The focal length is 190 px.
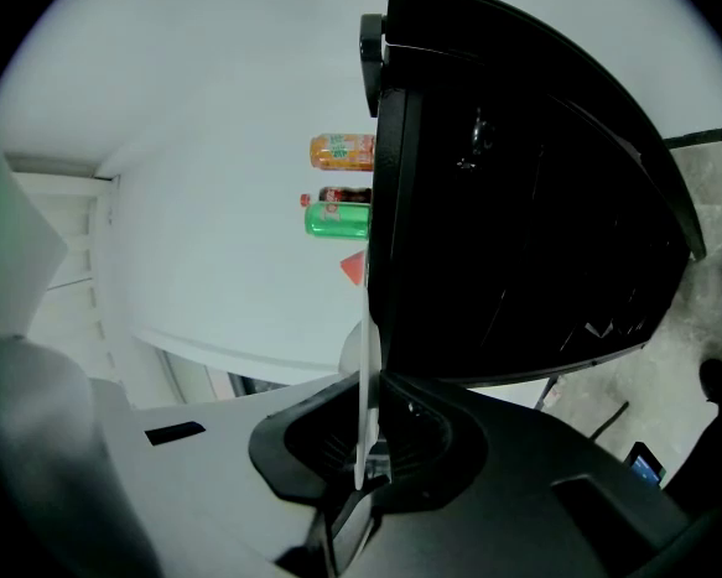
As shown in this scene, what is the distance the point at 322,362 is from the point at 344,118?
796mm

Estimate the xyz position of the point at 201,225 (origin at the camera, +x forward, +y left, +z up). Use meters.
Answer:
(0.546, 0.579, 0.222)

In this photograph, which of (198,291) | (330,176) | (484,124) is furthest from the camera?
(198,291)

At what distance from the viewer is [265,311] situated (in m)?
0.631

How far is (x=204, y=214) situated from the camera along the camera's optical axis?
1.740 ft

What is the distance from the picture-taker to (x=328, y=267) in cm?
58.3

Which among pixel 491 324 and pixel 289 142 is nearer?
pixel 491 324

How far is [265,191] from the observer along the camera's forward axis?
1.621ft

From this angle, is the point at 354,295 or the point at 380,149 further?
the point at 354,295

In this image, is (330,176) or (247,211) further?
(247,211)

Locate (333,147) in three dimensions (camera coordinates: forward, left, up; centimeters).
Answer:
(25.4, 4.6, 22.4)

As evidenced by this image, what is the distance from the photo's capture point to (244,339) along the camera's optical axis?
666mm

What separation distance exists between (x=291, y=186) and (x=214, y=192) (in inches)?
11.54

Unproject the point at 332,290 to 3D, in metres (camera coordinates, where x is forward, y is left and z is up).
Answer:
(0.599, 0.091, -0.004)

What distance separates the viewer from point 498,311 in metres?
0.212

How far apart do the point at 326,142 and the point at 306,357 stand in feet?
2.137

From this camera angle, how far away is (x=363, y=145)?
24.9cm

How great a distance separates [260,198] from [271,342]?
0.498 meters

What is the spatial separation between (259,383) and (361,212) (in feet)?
4.148

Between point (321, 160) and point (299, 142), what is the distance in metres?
0.300

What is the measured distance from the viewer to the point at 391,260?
6.39 inches

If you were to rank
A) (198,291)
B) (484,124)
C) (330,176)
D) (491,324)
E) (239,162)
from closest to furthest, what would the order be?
1. (484,124)
2. (491,324)
3. (330,176)
4. (239,162)
5. (198,291)

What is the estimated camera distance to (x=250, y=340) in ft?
2.182
